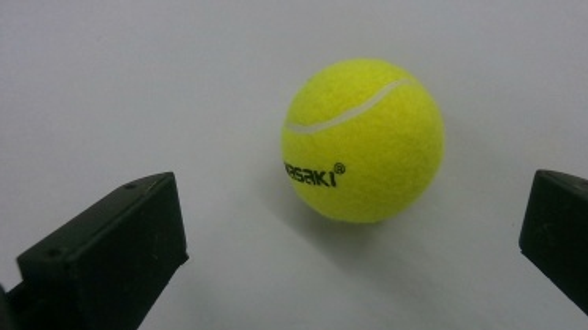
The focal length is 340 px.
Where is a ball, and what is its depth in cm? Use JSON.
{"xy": [364, 141], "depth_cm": 11.3}
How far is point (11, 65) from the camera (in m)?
0.21
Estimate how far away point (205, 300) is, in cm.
15.3
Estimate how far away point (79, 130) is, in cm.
19.1
